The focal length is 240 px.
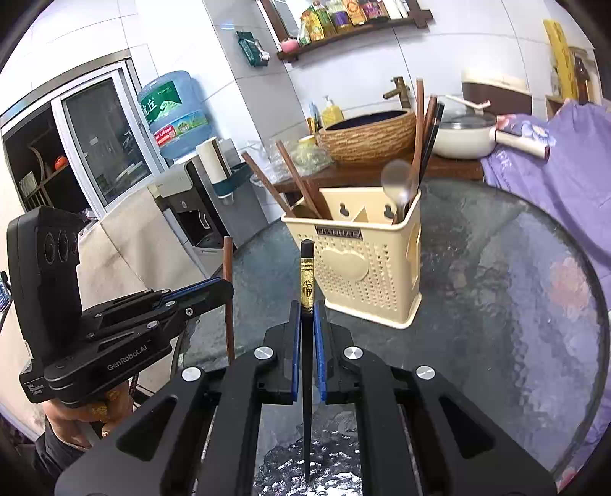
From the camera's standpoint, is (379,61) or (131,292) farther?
(131,292)

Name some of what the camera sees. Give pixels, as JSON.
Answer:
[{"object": "gold band", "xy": [306, 282]}, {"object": "water dispenser", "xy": [206, 214]}]

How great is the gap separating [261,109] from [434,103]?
0.896m

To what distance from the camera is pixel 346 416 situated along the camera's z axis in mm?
201

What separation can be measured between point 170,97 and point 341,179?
76.7cm

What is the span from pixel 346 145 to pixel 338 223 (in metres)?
0.609

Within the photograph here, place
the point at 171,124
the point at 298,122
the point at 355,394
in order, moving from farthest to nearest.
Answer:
the point at 298,122 → the point at 171,124 → the point at 355,394

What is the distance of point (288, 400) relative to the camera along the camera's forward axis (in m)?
0.065

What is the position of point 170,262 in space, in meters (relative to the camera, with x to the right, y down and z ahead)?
(-0.688, 0.082, 1.059)

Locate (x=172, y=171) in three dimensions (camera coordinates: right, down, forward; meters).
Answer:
(-0.543, -0.310, 0.819)

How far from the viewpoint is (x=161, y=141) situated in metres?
0.784

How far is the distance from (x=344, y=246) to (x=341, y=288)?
82 millimetres

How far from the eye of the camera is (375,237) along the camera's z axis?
19.8 centimetres

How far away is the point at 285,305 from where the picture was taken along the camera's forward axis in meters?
0.374

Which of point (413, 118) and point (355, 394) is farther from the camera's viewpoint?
point (413, 118)

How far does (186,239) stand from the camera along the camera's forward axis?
1.131m

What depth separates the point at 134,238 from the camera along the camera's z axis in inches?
35.03

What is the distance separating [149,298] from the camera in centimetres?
14.8
